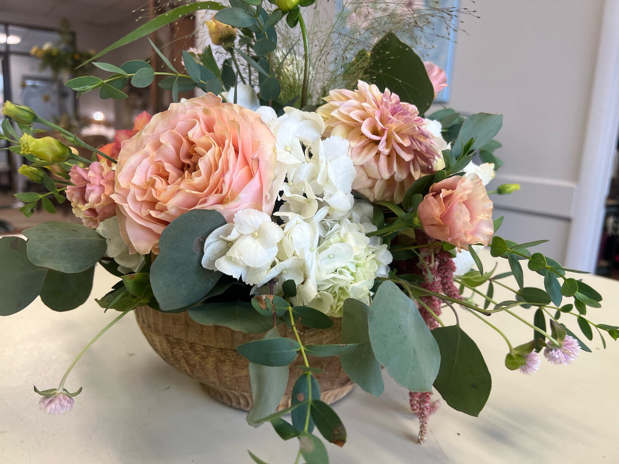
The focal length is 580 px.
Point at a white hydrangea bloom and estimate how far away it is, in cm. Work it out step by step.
Location: (306, 223)
Endpoints: (301, 112), (308, 305)
Size in pixels = √((308 − 301)² + (305 − 112)²) = 193 px
True size ≈ 13.0 cm
Distance = focal length × true size ÷ size in pixels = 580 × 13.0 ÷ 193 = 39.1 cm
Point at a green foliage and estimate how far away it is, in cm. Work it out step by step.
Location: (402, 339)
Endpoints: (380, 286), (424, 391)
Size in pixels = √((424 − 380)² + (391 − 286)²) = 114 px
True size ≈ 6.8 cm
Distance = focal length × true size ÷ size in pixels = 580 × 6.8 ÷ 114 = 34.6 cm
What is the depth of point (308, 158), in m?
0.40
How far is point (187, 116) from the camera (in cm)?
38.5
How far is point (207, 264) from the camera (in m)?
0.37
